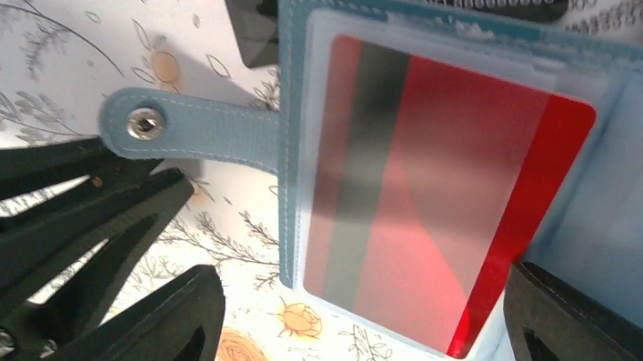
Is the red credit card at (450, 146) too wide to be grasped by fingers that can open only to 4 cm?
yes

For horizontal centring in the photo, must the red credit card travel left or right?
left

